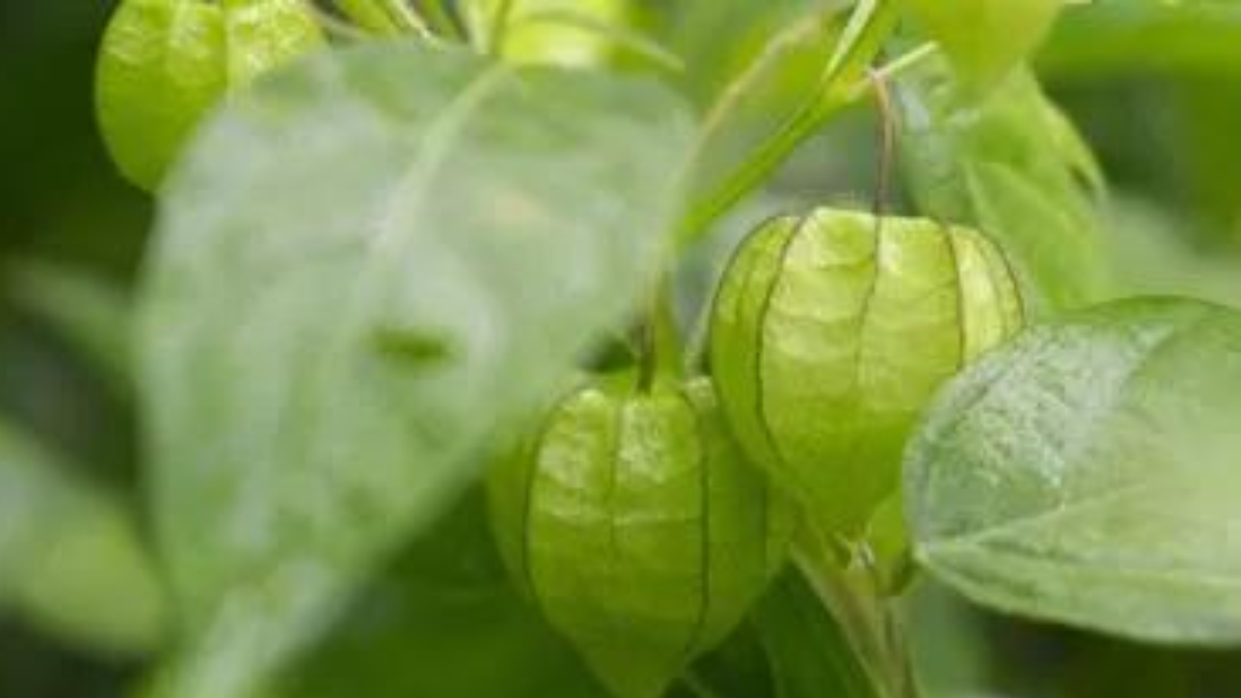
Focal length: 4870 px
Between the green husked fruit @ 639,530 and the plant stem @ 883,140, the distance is 47 mm.
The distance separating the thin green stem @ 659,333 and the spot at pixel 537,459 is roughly 26 mm.
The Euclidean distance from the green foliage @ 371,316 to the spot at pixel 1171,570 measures 71 mm.
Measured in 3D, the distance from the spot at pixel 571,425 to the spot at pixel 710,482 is 12 mm.
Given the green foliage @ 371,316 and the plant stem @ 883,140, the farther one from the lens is the plant stem.
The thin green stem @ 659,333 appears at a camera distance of 409 mm.
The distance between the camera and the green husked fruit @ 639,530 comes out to 384 mm.
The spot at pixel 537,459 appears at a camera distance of 388 mm.
